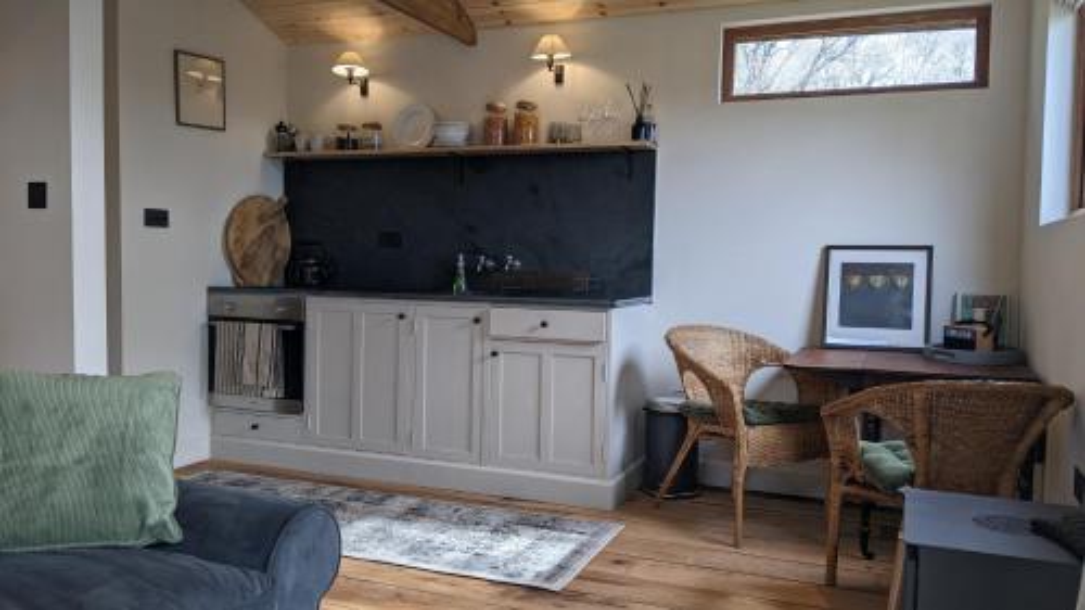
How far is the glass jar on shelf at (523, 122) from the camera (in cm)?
471.9
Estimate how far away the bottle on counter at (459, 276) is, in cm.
486.5
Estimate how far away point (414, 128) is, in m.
5.06
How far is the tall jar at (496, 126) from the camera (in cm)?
477.7
